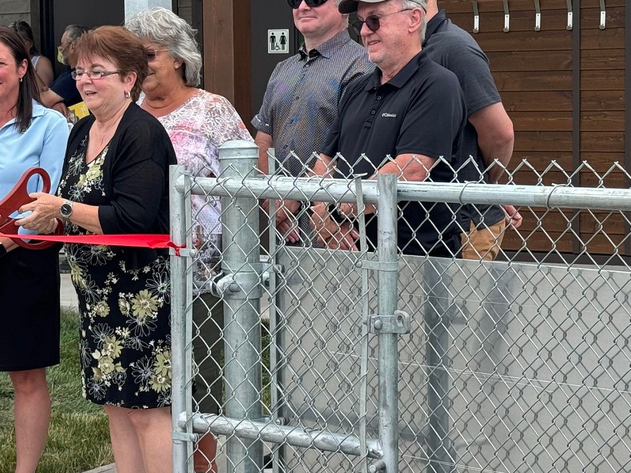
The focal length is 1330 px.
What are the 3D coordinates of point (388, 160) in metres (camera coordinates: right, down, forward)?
(0.19, -0.20, 3.50)

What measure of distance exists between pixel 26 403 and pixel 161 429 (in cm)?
62

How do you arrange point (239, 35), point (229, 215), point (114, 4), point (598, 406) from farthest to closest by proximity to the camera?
point (114, 4) → point (239, 35) → point (229, 215) → point (598, 406)

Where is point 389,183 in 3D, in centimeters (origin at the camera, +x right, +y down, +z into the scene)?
(16, -11, 286)

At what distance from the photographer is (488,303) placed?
2884mm

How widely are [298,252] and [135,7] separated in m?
3.76

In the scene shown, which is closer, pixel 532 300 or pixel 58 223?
pixel 532 300

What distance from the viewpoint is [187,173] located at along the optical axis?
129 inches

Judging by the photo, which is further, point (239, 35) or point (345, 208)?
point (239, 35)

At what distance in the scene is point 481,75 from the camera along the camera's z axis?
4242mm

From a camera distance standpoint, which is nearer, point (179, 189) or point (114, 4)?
point (179, 189)

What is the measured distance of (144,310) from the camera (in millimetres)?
4110

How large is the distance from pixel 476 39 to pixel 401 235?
5.72 metres

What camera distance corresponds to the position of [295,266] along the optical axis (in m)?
3.26

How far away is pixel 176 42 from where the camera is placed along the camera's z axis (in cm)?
453

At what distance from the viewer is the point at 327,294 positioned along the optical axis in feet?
10.5

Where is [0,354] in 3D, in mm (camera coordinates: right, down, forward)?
(-1052, 393, 4438)

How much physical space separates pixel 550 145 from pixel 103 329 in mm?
5242

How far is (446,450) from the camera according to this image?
118 inches

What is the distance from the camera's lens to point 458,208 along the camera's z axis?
3.43 meters

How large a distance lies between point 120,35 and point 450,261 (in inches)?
64.4

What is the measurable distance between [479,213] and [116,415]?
156cm

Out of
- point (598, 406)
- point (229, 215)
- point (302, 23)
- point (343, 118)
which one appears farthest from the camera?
point (302, 23)
